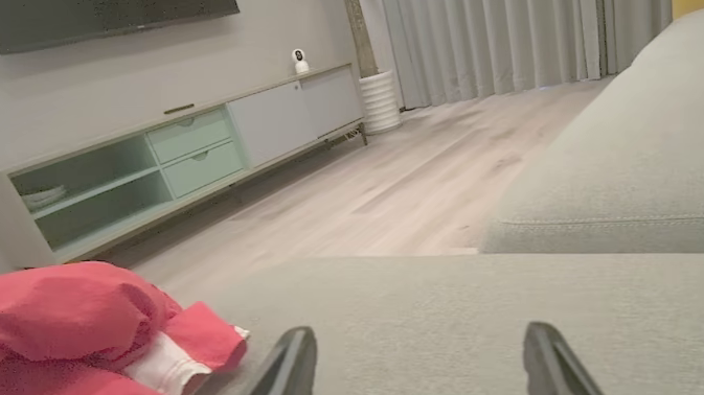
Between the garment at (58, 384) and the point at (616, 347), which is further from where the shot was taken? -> The garment at (58, 384)
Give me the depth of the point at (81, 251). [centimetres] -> 201.7 cm
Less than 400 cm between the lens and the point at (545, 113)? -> Yes
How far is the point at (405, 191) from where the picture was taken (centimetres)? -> 212.1 cm
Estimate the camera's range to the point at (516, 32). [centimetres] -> 373.3 cm
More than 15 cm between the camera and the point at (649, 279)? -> Yes
